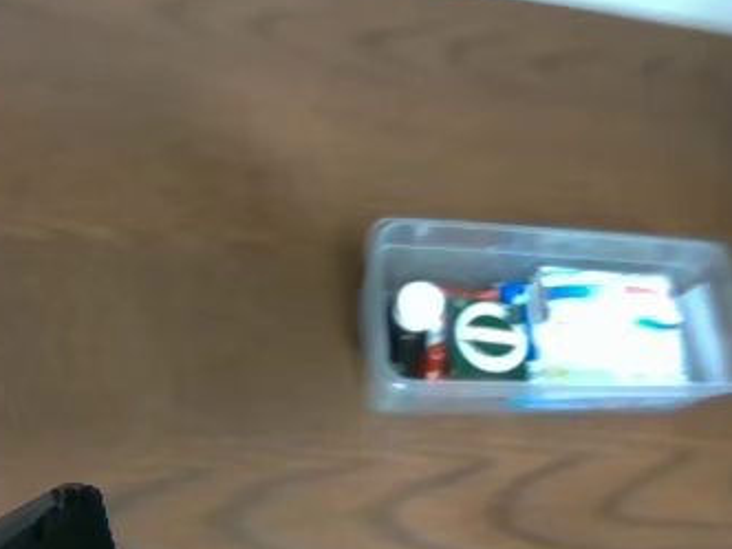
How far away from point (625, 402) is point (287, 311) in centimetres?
29.7

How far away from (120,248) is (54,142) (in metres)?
0.114

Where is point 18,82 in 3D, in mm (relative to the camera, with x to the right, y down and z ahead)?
(-297, -166, 641)

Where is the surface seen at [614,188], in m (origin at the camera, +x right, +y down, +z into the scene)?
(0.259, -0.090, 0.726)

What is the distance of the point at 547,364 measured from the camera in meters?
0.582

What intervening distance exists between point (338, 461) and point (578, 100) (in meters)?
0.474

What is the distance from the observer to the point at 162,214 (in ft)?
2.012

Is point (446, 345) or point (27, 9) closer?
point (446, 345)

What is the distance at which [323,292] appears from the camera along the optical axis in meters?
0.611

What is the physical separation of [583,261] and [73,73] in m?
0.476

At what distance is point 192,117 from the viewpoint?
2.168ft

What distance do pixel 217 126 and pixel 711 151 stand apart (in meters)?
0.541

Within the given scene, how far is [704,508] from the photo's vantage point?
0.591 metres

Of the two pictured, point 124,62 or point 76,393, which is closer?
point 76,393

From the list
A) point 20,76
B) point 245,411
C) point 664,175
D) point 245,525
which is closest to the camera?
point 245,525

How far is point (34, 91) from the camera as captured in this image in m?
0.640

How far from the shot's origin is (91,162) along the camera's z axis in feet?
2.038

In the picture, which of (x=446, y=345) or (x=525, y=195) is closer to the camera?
(x=446, y=345)

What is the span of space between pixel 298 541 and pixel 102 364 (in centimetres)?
19.4

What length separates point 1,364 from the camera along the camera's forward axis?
21.17 inches

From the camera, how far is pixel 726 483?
605 mm

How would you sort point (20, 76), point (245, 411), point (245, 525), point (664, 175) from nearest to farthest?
point (245, 525), point (245, 411), point (20, 76), point (664, 175)

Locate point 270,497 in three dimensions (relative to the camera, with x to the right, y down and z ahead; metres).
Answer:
(-0.068, 0.162, 0.532)
